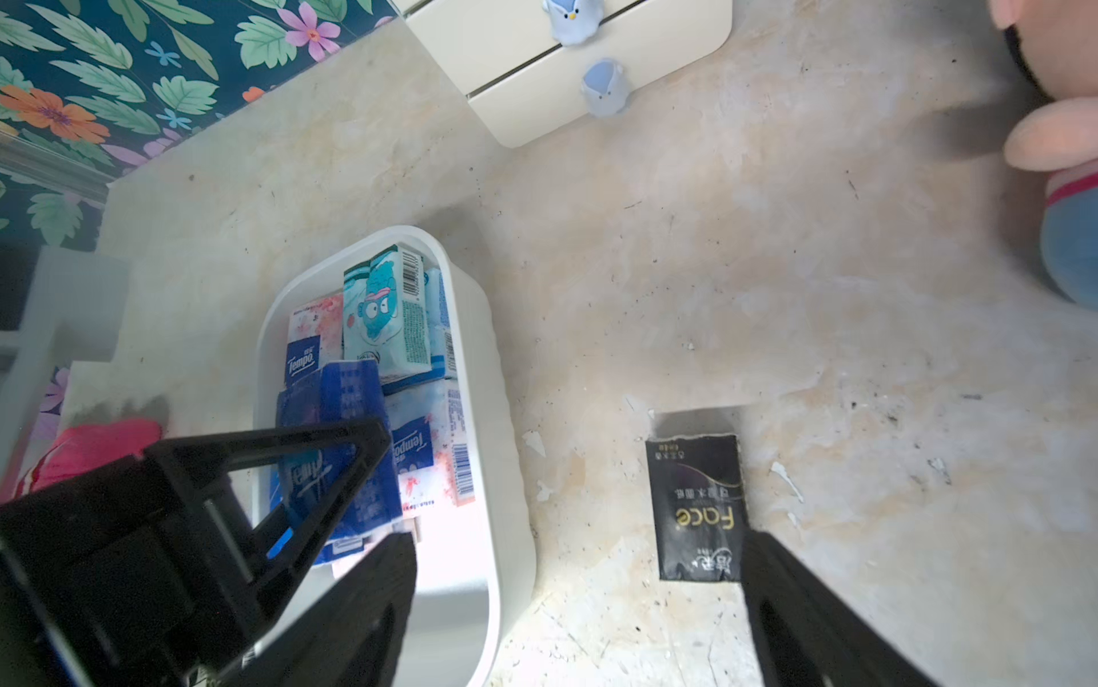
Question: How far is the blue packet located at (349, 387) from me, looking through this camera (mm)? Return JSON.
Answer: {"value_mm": 204}

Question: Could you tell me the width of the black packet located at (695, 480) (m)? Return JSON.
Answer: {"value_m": 0.043}

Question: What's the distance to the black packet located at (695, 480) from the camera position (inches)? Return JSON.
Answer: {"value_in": 7.5}

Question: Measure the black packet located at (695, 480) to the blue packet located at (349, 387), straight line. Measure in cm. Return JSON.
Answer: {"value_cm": 18.5}

